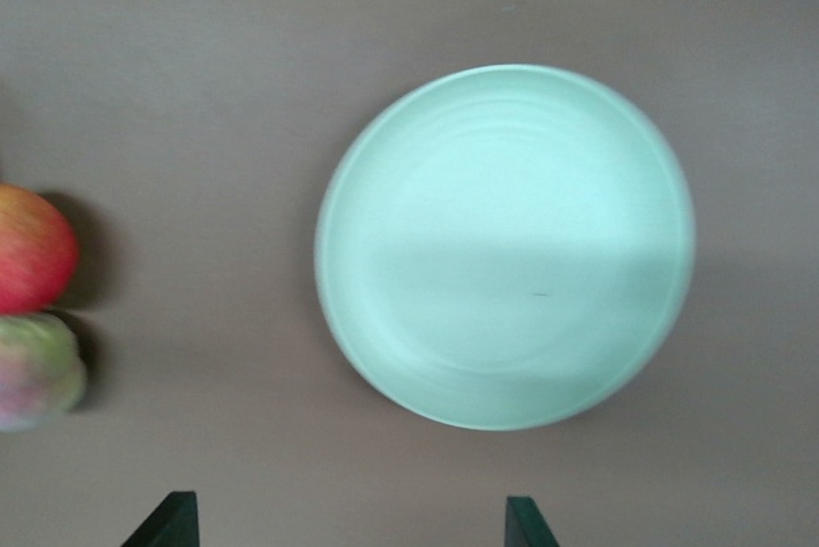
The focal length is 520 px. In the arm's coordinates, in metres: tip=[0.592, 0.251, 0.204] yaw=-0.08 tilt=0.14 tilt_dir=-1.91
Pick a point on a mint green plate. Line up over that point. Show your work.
Mint green plate: pixel (505, 232)
Where the gripper would land: (382, 331)
Offset right in the image ~ 0.080 m
Offset up in the image ~ 0.064 m
Image right, in the arm's axes = (cos(yaw), sin(yaw)) = (cos(-0.08), sin(-0.08)) = (0.997, -0.080)
Image up, in the arm's axes = (-sin(yaw), cos(yaw)) = (0.080, 0.997)
Move = offset right * image right + offset up * image up = 0.080 * (0.997, -0.080) + 0.064 * (0.080, 0.997) = (0.085, 0.057) m
Target = tip + move = (0.592, 0.251) + (0.085, 0.057) = (0.677, 0.308) m
Length of the move = sqrt(0.085**2 + 0.057**2) = 0.102 m
Lined up already (within 0.02 m)? 0.102 >= 0.02, so no
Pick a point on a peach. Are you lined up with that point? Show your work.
Peach: pixel (19, 368)
Where the gripper would land: (382, 331)
Offset right in the image ~ -0.224 m
Offset up in the image ~ -0.011 m
Image right, in the arm's axes = (cos(yaw), sin(yaw)) = (cos(-0.08), sin(-0.08)) = (0.997, -0.080)
Image up, in the arm's axes = (-sin(yaw), cos(yaw)) = (0.080, 0.997)
Move = offset right * image right + offset up * image up = -0.224 * (0.997, -0.080) + (-0.011) * (0.080, 0.997) = (-0.224, 0.007) m
Target = tip + move = (0.592, 0.251) + (-0.224, 0.007) = (0.368, 0.258) m
Length of the move = sqrt((-0.224)**2 + 0.007**2) = 0.224 m
Lined up (within 0.02 m)? 0.224 >= 0.02, so no
